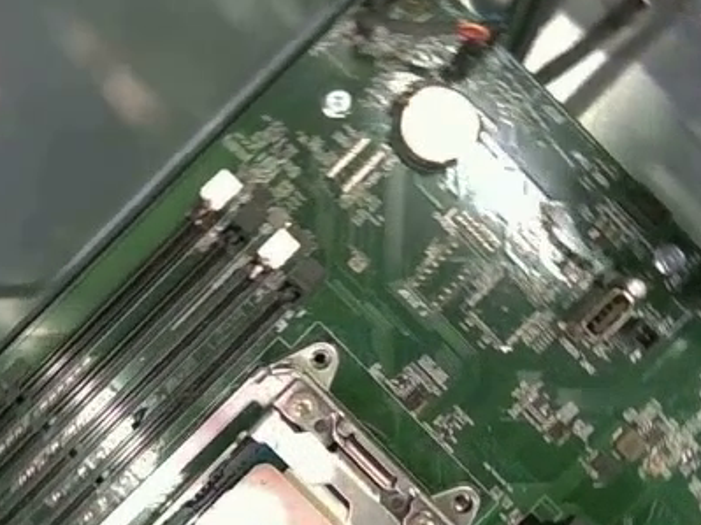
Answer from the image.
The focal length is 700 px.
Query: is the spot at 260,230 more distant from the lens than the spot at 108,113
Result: yes
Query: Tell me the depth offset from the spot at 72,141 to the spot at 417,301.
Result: The spot at 417,301 sits 7.7 centimetres further back.
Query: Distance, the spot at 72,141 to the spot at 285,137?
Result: 8.1 centimetres
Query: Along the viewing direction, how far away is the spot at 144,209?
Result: About 18.6 centimetres from the camera.
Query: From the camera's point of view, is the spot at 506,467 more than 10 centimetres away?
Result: yes
